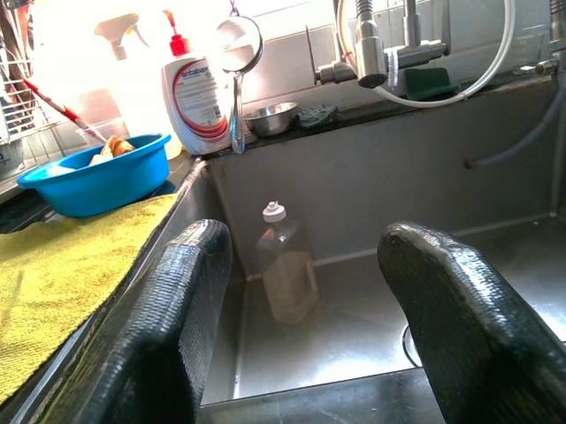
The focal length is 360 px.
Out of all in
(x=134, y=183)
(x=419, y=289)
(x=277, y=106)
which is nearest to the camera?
(x=419, y=289)

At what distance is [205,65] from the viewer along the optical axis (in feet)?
1.59

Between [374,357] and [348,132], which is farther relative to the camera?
[348,132]

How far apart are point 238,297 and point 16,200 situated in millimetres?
341

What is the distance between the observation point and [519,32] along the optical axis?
1.640ft

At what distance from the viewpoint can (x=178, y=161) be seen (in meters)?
0.52

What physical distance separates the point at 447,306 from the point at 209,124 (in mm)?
476

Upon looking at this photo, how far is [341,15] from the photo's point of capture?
46.4 cm

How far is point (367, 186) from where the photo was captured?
1.798 ft

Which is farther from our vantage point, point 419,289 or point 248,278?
point 248,278

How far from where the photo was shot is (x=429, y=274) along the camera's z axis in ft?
0.25

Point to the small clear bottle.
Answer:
(287, 269)

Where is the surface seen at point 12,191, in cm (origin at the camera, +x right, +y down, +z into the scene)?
(-37.3, -2.3, 49.1)

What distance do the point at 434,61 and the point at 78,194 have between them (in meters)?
0.51

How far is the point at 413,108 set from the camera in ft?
1.63

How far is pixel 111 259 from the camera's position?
10.85 inches

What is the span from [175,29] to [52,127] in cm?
22.2

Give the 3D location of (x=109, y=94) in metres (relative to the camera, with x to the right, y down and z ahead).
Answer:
(-0.254, -0.165, 0.521)
